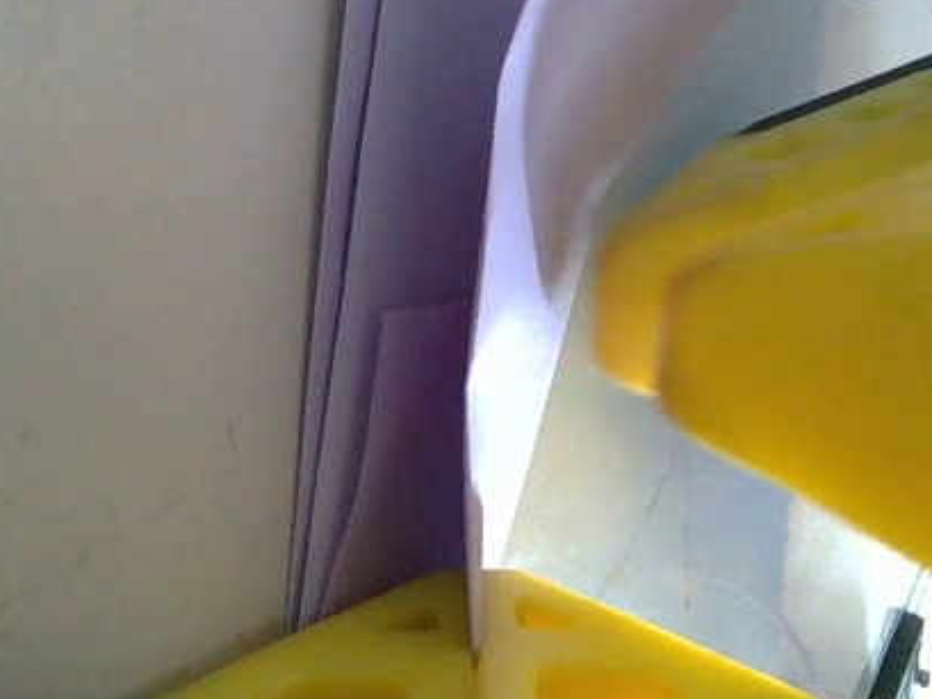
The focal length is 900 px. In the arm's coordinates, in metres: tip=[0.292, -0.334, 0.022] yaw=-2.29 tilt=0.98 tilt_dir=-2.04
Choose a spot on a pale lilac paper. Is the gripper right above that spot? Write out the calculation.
Pale lilac paper: pixel (461, 83)
Going straight down, the gripper lands at: (420, 596)
Error right in the picture ≈ 0.006 m
Error up in the picture ≈ 0.055 m
Picture right, in the arm's axes = (cos(yaw), sin(yaw)) = (cos(-2.29), sin(-2.29)) = (-0.659, -0.752)
Picture up, in the arm's axes = (-sin(yaw), cos(yaw)) = (0.752, -0.659)
Move = error right × picture right + error up × picture up = 0.006 × (-0.659, -0.752) + 0.055 × (0.752, -0.659) = (0.037, -0.041) m
Goal = tip + move = (0.292, -0.334) + (0.037, -0.041) = (0.329, -0.375) m
Length of the move = √(0.037² + (-0.041)²) = 0.055 m
Lined up (within 0.02 m)? 0.055 ≥ 0.02, so no
